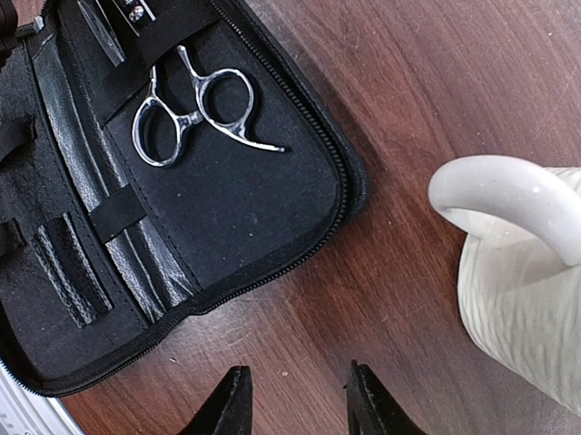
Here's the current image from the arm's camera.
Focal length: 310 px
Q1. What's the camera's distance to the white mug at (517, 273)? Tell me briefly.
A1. 8.5 cm, roughly.

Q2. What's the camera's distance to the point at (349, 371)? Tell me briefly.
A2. 13.6 cm, roughly.

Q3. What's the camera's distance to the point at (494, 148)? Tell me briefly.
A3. 12.8 cm, roughly.

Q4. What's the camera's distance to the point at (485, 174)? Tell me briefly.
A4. 7.5 cm, roughly.

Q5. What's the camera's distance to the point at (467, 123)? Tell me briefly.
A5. 12.8 cm, roughly.

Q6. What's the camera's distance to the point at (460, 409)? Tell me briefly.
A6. 13.5 cm, roughly.

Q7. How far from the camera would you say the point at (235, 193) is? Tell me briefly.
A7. About 11.7 cm.

